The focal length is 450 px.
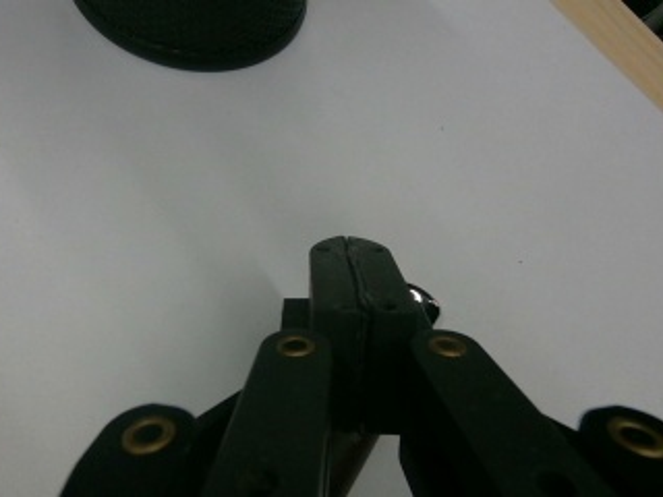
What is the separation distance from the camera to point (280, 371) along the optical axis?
0.06 metres

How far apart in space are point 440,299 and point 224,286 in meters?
0.07

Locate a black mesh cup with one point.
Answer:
[189,25]

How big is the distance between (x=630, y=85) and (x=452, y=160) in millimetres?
110

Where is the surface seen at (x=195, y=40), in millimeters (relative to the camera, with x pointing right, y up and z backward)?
(-43, 66, -139)

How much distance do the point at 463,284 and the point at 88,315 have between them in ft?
0.36

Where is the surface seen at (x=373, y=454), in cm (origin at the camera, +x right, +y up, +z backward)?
(1.0, -4.7, -10.2)

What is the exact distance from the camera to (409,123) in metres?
0.16

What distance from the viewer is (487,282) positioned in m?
0.15

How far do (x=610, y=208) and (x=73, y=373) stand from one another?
190 mm

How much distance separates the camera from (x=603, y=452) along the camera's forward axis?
0.06m

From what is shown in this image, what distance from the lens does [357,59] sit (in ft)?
0.56

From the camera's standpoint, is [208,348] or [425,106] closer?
[208,348]

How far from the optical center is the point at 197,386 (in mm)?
111

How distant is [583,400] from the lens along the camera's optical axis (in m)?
0.14

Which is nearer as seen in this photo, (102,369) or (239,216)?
(102,369)

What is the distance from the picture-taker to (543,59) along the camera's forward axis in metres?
0.20

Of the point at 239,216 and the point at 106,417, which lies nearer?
the point at 106,417
